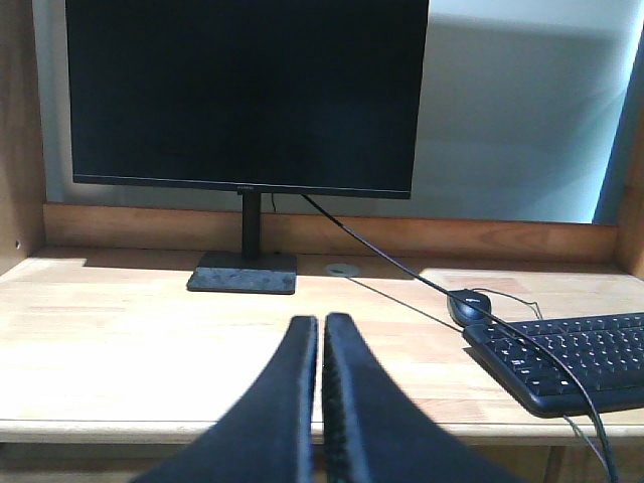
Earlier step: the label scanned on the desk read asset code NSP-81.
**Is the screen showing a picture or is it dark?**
The screen is dark, with no picture showing.

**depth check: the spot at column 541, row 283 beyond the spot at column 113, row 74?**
Yes

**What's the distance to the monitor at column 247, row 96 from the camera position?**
Depth: 0.763 meters.

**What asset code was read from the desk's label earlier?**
The asset code read earlier was NSP-81.

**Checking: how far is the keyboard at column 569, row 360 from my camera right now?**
Somewhere near 0.591 meters.

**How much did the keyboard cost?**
I can't tell the keyboard's price from the photo.

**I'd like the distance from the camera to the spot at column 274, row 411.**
The camera is 0.076 meters from the spot at column 274, row 411.

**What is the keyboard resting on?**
The wooden desk

